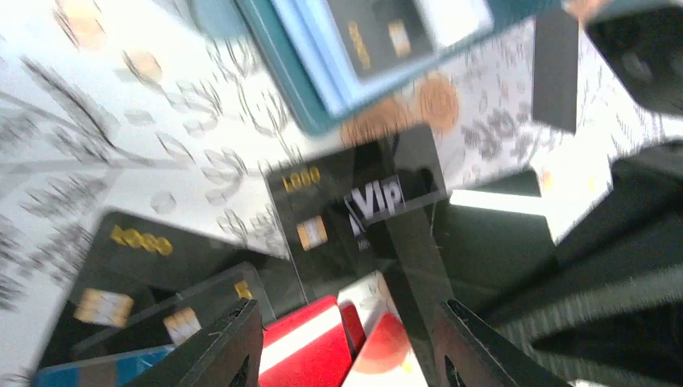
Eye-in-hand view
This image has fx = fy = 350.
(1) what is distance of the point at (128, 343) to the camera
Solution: Approx. 10.0 centimetres
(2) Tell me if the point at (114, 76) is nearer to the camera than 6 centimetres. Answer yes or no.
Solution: No
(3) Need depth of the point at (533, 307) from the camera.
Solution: Approx. 10.7 centimetres
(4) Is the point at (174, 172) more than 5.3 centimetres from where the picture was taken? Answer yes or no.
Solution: Yes
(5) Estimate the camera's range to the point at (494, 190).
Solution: Approx. 10.3 centimetres
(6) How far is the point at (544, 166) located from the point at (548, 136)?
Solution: Approx. 2.0 centimetres
